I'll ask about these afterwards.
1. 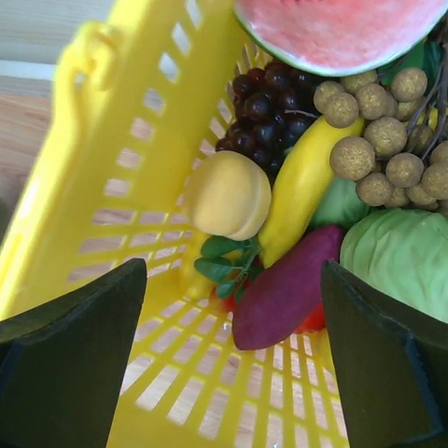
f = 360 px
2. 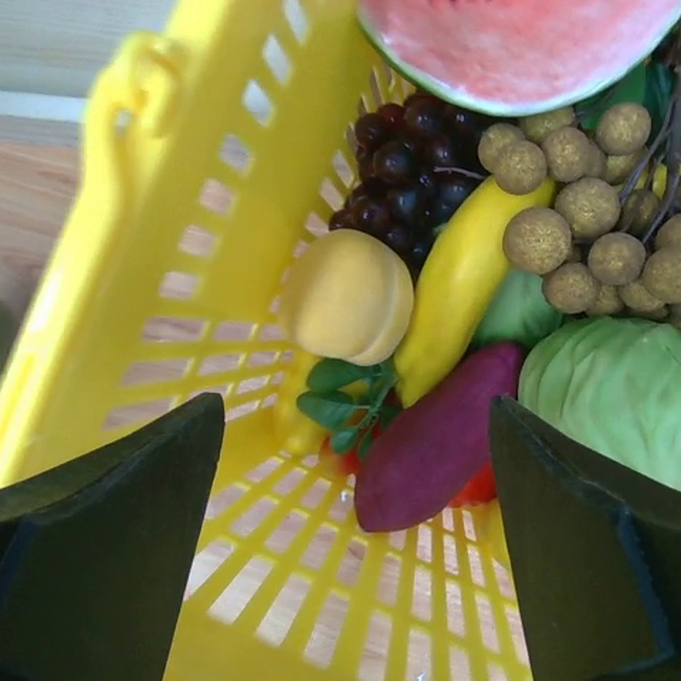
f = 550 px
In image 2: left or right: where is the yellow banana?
right
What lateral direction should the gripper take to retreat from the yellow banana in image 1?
left
